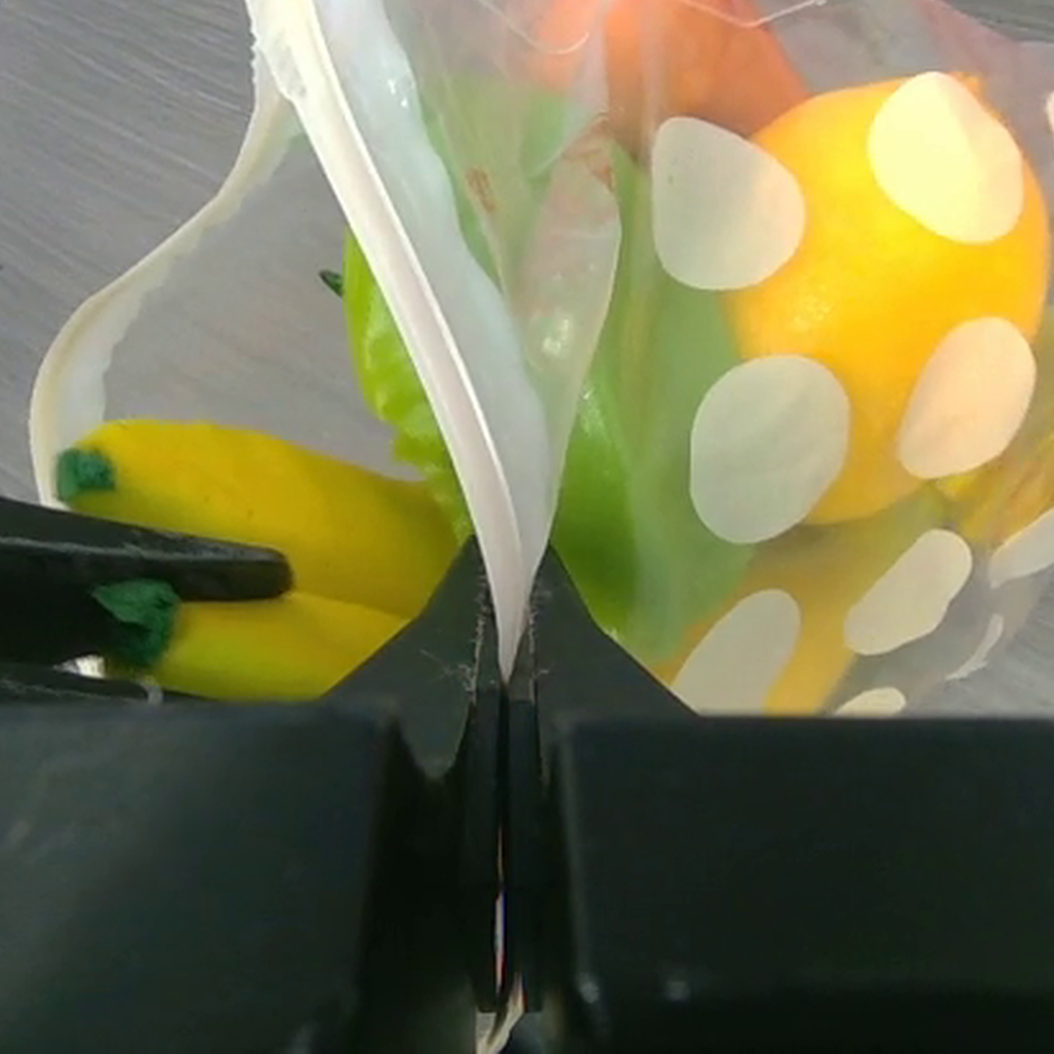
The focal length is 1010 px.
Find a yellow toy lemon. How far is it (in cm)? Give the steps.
Position in the image: (894, 326)
Endpoints: (878, 510), (898, 81)
Span in pixels = √((898 - 878)² + (510 - 81)²) = 429 px
Actual span ≈ 7.0 cm
Distance from the camera = focal length × actual span / span in pixels = 1010 × 7.0 / 429 = 16.5 cm
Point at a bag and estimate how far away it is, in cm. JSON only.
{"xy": [778, 292], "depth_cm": 15.2}
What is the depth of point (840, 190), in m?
0.155
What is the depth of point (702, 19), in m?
0.156
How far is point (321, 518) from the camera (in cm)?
15.0
